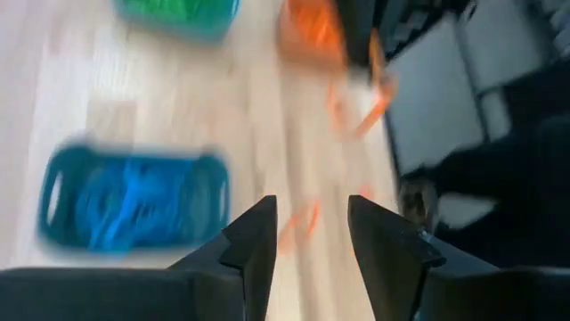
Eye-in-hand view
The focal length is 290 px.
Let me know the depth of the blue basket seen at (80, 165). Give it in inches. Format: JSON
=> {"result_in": 10.5}
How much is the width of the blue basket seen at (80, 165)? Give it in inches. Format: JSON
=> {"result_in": 3.6}
